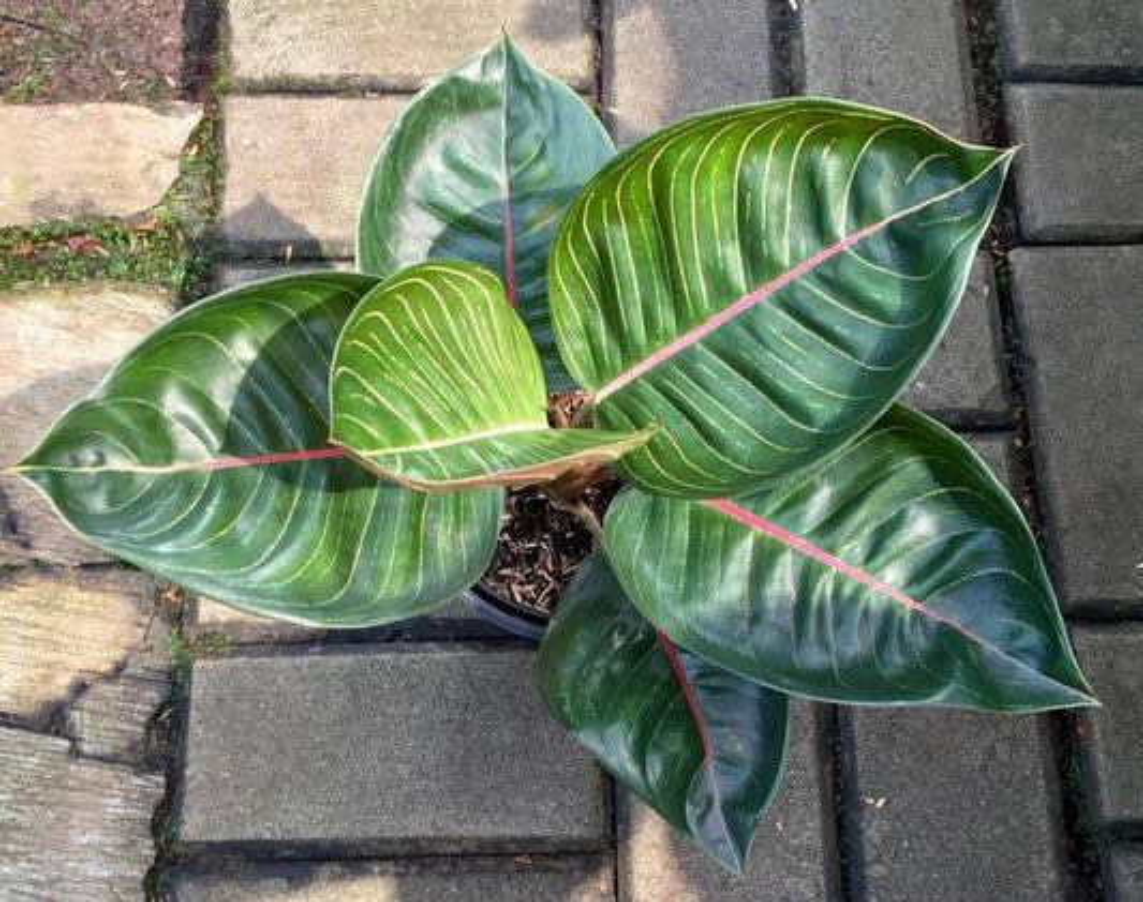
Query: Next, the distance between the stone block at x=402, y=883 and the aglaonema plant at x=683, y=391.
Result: approx. 36.0 centimeters
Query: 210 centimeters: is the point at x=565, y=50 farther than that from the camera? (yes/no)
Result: no
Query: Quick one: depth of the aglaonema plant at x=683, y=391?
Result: approx. 74.4 centimeters
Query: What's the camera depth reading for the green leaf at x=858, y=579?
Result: approx. 75.3 centimeters
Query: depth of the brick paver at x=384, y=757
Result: approx. 98.7 centimeters
